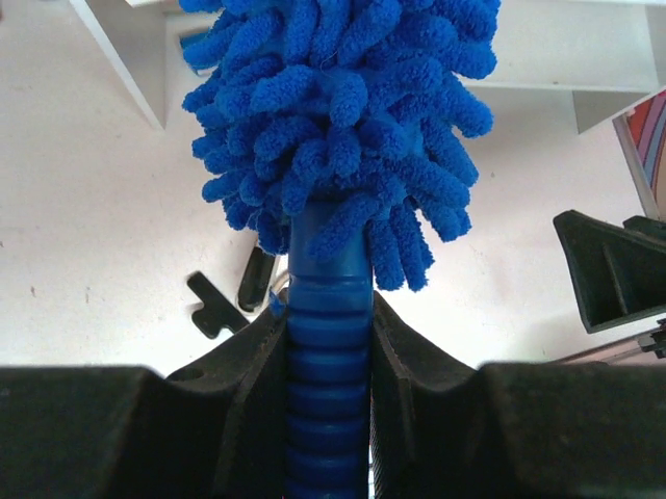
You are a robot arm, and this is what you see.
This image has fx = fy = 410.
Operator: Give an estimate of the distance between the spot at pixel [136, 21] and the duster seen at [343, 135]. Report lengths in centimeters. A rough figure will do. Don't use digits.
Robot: forty centimetres
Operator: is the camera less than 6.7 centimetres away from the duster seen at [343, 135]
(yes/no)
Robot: no
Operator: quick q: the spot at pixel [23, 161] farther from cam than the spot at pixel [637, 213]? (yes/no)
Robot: no
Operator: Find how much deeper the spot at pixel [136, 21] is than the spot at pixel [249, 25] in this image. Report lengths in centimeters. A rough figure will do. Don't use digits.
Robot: twenty-nine centimetres
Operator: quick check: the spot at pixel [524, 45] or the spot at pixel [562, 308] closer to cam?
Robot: the spot at pixel [524, 45]
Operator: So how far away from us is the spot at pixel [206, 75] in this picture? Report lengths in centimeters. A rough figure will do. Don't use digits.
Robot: fifty centimetres
